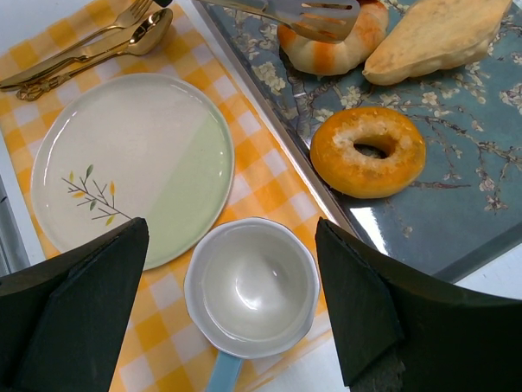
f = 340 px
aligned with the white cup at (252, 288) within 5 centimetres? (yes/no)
no
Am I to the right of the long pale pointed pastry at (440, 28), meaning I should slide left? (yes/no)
no
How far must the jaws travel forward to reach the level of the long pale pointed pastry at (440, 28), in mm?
220 millimetres
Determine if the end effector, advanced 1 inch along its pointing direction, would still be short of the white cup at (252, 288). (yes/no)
no
